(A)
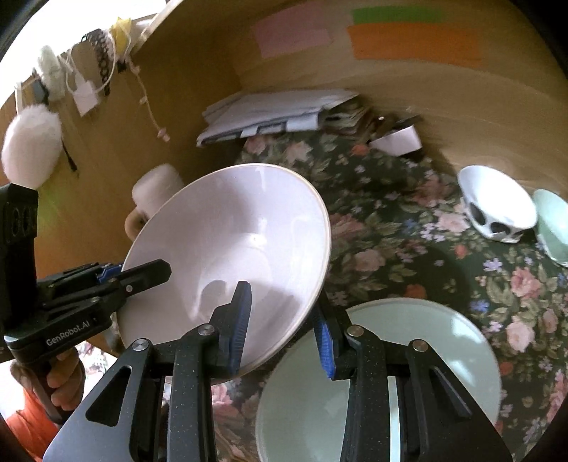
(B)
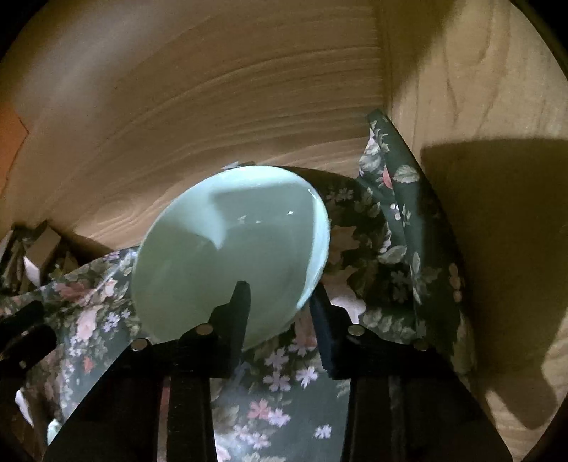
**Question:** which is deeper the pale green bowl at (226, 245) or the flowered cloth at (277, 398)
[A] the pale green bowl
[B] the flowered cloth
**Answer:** A

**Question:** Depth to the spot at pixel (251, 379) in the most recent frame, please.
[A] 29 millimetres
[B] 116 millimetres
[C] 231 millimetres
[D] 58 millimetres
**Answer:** B

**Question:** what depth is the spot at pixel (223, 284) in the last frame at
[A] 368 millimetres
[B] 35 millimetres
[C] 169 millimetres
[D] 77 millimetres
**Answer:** C

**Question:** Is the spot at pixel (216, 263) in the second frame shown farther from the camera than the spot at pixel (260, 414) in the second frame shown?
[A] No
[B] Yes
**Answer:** B

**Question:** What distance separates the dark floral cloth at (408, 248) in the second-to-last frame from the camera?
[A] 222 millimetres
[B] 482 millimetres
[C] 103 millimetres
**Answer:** A

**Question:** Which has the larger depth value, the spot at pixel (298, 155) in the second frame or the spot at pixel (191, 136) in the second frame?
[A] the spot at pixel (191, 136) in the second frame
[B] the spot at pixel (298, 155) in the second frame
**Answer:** B

